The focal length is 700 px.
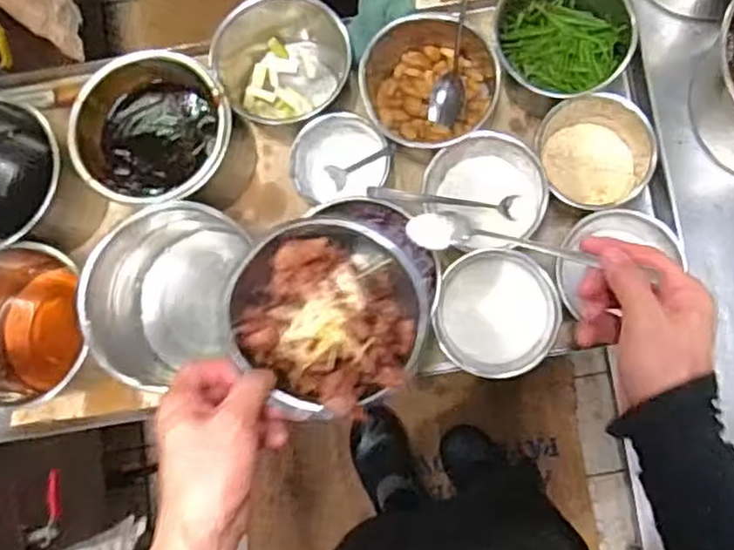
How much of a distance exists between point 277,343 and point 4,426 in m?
0.396

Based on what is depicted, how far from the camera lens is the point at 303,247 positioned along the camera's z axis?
23.78 inches

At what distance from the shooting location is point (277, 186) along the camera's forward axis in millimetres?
796

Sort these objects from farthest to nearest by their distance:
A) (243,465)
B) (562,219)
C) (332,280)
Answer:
(562,219)
(332,280)
(243,465)

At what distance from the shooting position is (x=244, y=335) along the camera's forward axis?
598mm

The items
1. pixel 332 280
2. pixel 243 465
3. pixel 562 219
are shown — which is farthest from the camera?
pixel 562 219

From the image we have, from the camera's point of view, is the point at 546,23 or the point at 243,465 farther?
the point at 546,23

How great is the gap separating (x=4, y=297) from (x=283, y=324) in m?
0.391

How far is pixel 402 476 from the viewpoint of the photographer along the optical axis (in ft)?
4.644

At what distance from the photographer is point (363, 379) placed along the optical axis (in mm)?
582

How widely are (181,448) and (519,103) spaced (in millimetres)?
489

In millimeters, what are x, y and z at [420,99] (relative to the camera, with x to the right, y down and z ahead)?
(62, -191, 753)

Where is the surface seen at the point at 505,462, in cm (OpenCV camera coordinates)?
(29.4, 38.8, 143.4)

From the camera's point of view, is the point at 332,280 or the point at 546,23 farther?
the point at 546,23

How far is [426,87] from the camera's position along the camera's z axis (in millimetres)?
760

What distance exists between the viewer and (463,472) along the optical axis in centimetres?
143.6

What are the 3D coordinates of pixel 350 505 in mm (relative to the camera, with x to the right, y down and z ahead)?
(-22, 459, 1429)

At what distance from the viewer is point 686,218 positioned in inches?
24.86

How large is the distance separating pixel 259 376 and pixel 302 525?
39.57 inches

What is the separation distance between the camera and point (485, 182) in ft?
2.357

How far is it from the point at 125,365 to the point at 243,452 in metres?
0.301

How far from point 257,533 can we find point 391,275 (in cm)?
102.3
